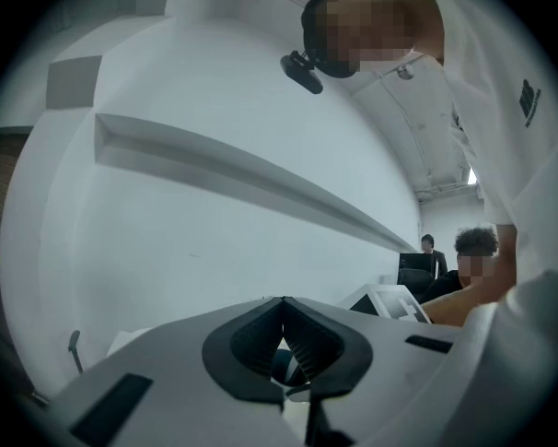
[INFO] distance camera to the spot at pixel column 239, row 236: 61.7 centimeters.
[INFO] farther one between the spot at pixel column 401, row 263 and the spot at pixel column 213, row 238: The spot at pixel column 401, row 263.
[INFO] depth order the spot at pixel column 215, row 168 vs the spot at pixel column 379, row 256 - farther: The spot at pixel column 379, row 256.
